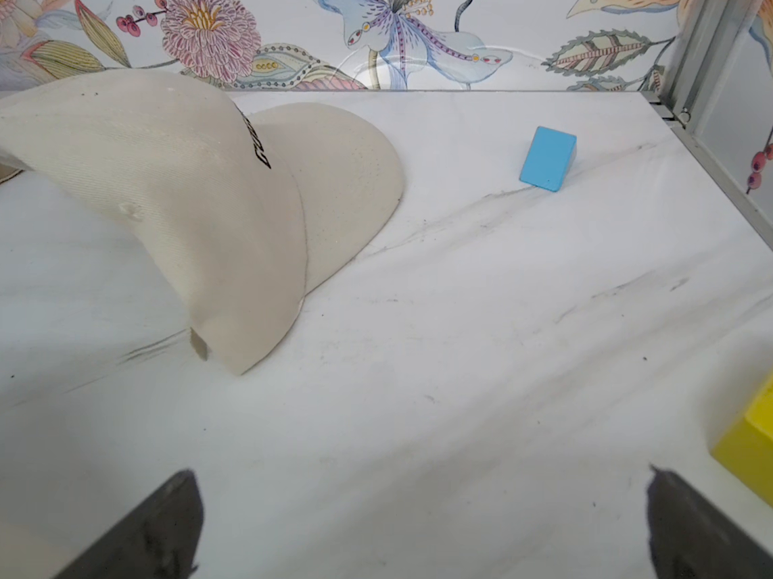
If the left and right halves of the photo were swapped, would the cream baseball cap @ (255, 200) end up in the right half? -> yes
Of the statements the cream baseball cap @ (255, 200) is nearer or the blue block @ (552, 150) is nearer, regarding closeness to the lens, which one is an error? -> the blue block is nearer
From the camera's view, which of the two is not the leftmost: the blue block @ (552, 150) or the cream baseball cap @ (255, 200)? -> the blue block
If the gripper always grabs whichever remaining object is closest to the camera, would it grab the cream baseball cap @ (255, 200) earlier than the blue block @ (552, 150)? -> yes
